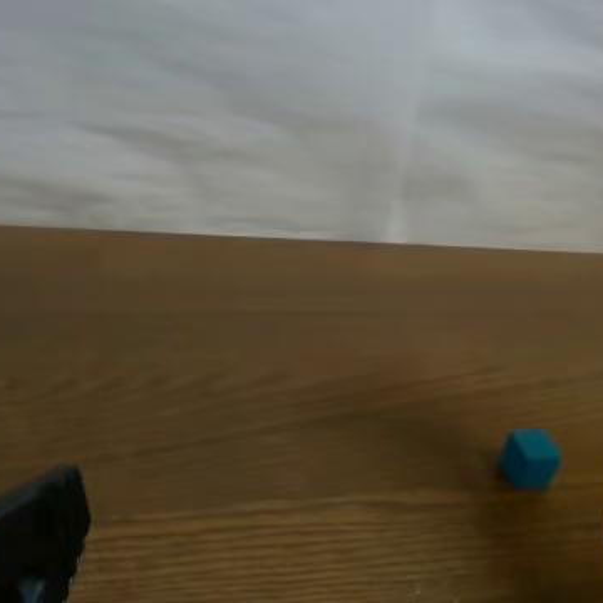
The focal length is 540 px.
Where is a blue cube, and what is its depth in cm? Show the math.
Pixel: (530, 458)
Opposite edges: (499, 459), (561, 459)
Size in the image = 561 − 499 = 62 px
Actual size ≈ 3.9 cm
Depth = focal length × actual size / size in the image = 540 × 3.9 / 62 = 34.0 cm
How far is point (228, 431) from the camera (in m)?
0.360
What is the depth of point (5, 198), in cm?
56.0
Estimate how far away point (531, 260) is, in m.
0.715
